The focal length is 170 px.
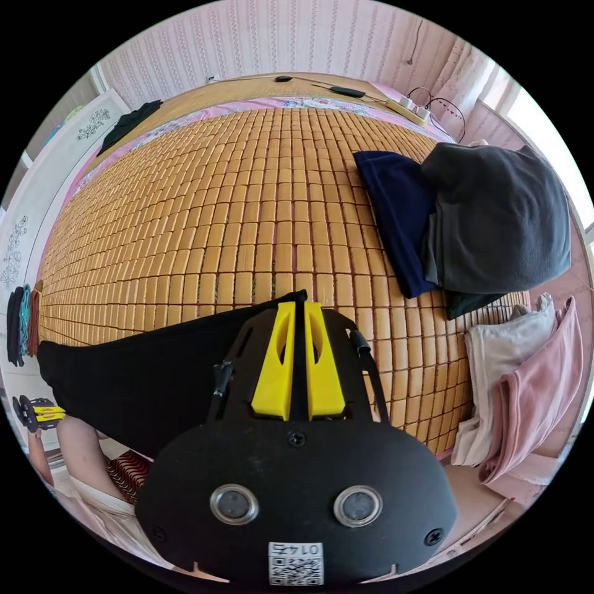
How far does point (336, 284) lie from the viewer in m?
0.204

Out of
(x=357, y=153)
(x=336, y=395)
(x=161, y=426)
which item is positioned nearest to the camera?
(x=336, y=395)

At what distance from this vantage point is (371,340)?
194 mm

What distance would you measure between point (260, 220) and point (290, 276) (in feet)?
0.314

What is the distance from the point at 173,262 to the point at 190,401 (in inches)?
7.32

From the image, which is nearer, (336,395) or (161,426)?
(336,395)

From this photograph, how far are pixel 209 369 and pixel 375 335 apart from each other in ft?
0.649

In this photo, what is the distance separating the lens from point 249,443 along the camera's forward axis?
0.042m

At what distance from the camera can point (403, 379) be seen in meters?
0.184

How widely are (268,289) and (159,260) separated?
0.179 metres

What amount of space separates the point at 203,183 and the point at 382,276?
33.0 cm

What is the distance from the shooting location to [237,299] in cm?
19.8

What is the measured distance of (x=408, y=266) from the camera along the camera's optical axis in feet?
0.615

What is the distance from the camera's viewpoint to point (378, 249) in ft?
0.713

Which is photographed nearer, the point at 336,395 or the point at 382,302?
the point at 336,395

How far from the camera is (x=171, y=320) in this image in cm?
19.2

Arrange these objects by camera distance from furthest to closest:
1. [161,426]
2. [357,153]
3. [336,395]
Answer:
[357,153] → [161,426] → [336,395]

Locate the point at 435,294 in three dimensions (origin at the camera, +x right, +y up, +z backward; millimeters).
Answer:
(197, 13, -205)

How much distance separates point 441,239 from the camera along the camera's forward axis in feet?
0.565

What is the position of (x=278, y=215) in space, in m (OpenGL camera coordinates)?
(-0.027, 0.123, -0.225)

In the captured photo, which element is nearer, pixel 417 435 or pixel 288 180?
pixel 417 435

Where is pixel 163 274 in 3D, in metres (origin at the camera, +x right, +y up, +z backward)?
(-0.192, 0.041, -0.204)

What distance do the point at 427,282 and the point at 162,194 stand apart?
468mm
